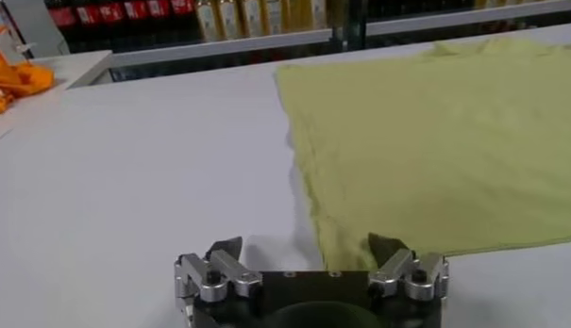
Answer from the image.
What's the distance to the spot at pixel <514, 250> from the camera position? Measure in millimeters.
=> Estimated at 217 mm.
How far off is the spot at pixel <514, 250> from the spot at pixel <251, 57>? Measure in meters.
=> They're about 1.098 m apart.
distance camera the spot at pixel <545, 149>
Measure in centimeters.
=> It's roughly 30.5 cm from the lens.
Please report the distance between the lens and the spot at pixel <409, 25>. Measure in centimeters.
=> Looks like 106.7 cm.
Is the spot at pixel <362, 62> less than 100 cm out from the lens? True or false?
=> True
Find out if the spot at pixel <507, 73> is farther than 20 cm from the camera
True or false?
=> True
